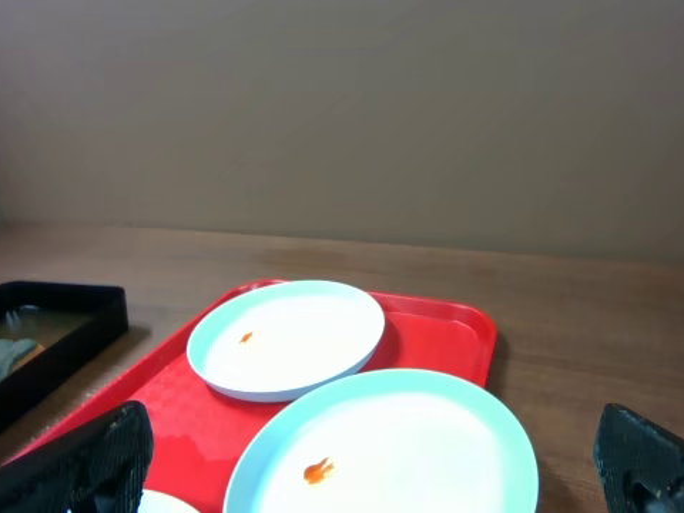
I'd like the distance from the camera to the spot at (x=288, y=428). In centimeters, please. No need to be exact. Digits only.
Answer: 33
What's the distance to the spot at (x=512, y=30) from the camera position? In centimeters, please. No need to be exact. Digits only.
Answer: 50
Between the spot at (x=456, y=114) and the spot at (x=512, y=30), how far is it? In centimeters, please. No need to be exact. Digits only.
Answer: 11
